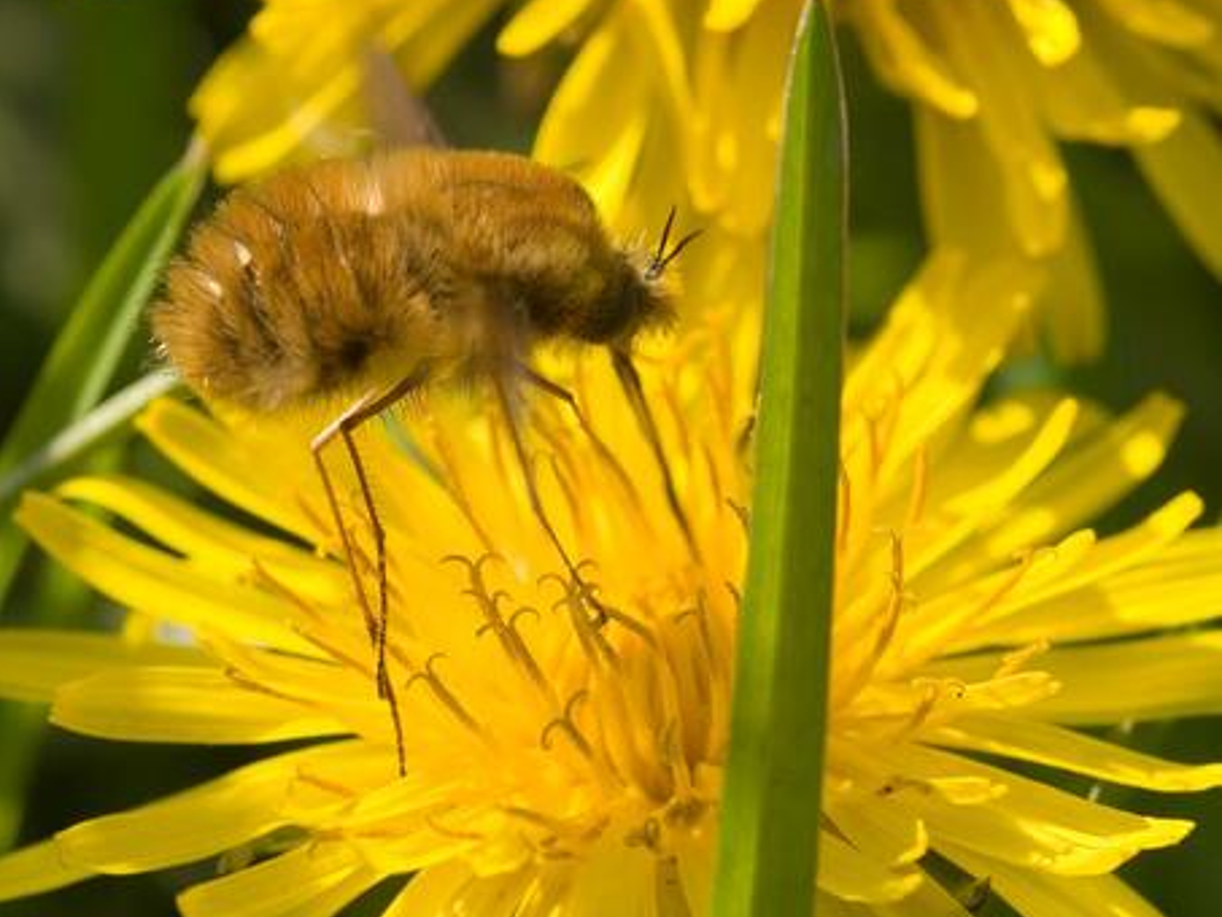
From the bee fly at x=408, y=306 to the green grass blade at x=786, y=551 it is 1 cm.
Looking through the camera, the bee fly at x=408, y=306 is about 10 cm away.
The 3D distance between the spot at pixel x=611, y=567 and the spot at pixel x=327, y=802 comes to 1 cm.
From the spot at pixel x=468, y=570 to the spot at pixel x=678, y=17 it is 2 cm.
